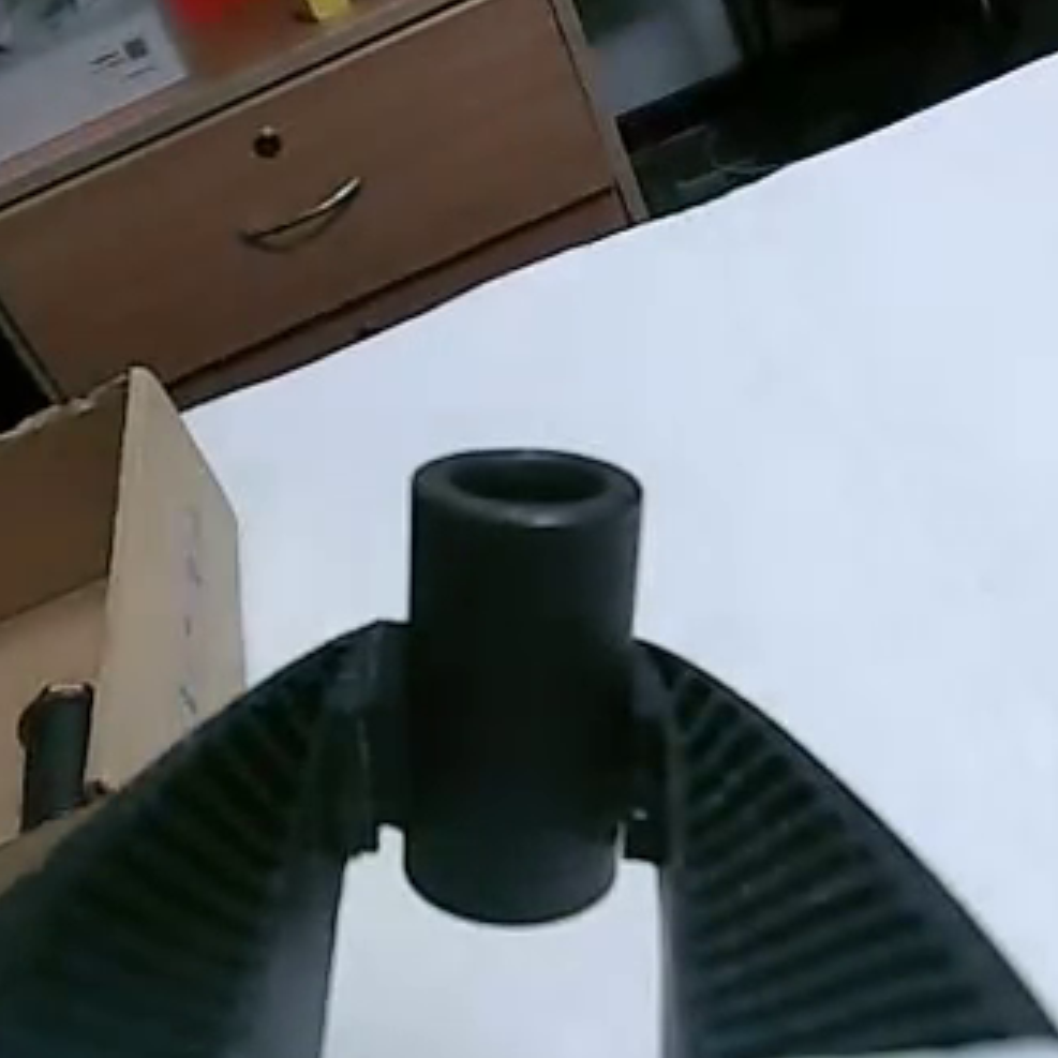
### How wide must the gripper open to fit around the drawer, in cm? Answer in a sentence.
The real-world width of the drawer is close to 18.9 cm.

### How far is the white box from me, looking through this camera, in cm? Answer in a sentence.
In camera coordinates, the white box has a depth of 116.2 cm.

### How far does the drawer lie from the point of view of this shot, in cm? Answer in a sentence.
The drawer has a depth from the camera of 117.6 cm.

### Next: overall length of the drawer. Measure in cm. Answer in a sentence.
Measured along its longest side, the drawer is about 50.3 cm.

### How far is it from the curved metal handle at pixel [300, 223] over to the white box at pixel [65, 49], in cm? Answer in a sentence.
A straight line from the curved metal handle to the white box would be 22.8 cm long.

